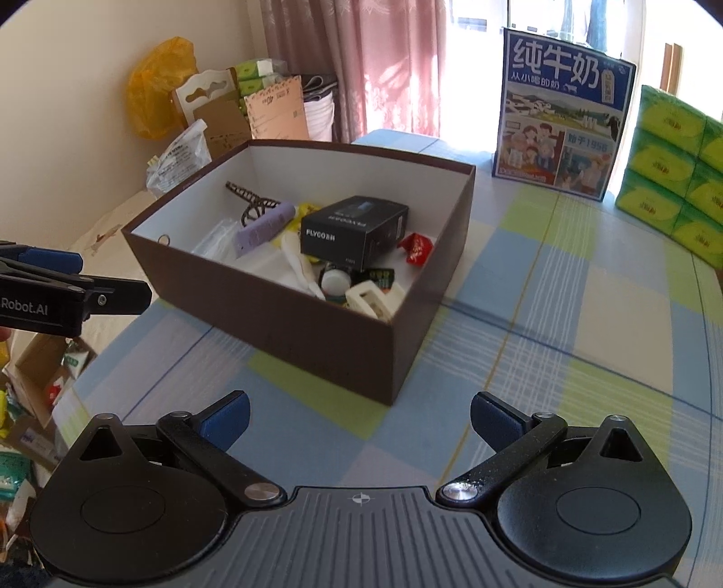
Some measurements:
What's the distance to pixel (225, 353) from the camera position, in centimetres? The camera is 33.8 centimetres from pixel (225, 353).
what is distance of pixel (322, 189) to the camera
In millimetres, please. Approximately 461 millimetres.
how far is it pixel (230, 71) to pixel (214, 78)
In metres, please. 0.088 metres
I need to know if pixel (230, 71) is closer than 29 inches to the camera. no
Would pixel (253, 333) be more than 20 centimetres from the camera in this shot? yes
